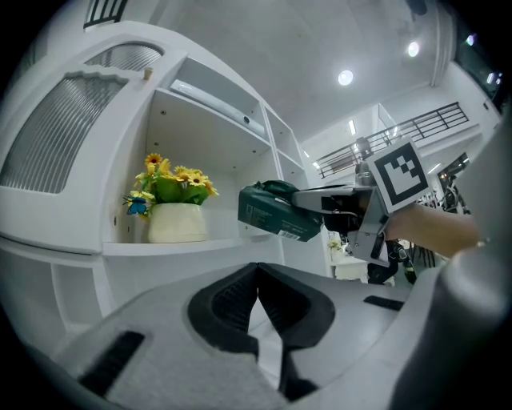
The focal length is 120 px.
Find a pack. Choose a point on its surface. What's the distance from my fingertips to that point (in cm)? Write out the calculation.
Where the fingertips would meet: at (264, 260), depth: about 11.0 cm
Pack: at (275, 211), depth: about 20.0 cm
Ahead = object depth - fingertip depth = 20.0 - 11.0 = 9.0 cm
Right of the fingertips: about 2.4 cm
Down from the fingertips: about -4.3 cm
Distance = sqrt(ahead^2 + right^2 + down^2) = sqrt(9.0^2 + 2.4^2 + (-4.3)^2) = 10.3 cm
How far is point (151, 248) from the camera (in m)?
0.120
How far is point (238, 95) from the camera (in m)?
0.451
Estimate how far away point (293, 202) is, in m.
0.200
